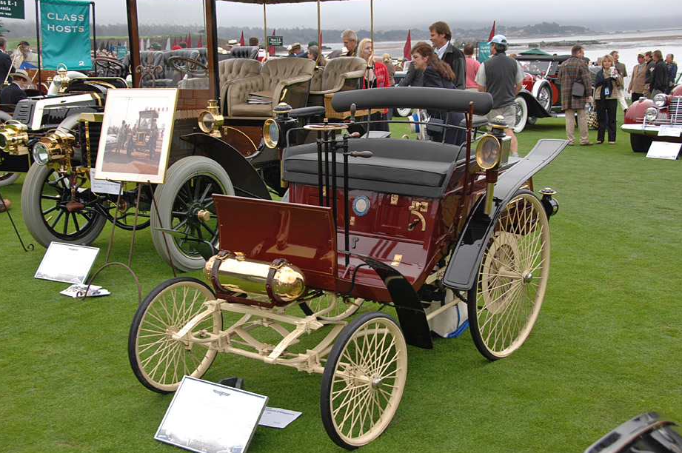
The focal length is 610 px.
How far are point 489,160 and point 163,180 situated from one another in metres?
2.22

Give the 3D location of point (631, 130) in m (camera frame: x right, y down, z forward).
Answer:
(4.63, -1.53, 9.64)

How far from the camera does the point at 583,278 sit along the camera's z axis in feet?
14.5

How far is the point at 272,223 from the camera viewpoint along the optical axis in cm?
270

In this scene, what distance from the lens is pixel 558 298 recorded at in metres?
4.09

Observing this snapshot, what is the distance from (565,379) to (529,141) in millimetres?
8643

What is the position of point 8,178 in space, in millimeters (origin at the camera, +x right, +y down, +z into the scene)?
(-4292, -616, 7946)

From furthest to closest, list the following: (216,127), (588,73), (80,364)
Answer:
(588,73) → (216,127) → (80,364)

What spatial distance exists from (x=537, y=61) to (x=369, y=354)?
44.6ft

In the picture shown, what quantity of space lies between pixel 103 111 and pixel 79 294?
186cm

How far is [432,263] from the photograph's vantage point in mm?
2959

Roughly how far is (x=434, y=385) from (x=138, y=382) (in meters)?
1.50

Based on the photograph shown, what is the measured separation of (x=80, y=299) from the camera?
166 inches

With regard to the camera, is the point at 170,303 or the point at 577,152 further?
the point at 577,152

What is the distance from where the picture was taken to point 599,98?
1038 centimetres

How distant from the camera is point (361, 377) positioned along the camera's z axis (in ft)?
8.18

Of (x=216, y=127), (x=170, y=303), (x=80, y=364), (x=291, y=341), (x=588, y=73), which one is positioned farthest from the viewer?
(x=588, y=73)

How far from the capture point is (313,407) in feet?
9.36

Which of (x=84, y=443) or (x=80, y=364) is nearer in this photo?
(x=84, y=443)

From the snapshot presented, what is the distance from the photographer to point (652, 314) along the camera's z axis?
3748mm

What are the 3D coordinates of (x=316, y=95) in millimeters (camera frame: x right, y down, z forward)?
(-279, -1497, 6999)

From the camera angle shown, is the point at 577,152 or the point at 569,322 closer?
the point at 569,322

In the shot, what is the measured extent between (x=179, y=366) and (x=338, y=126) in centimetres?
156
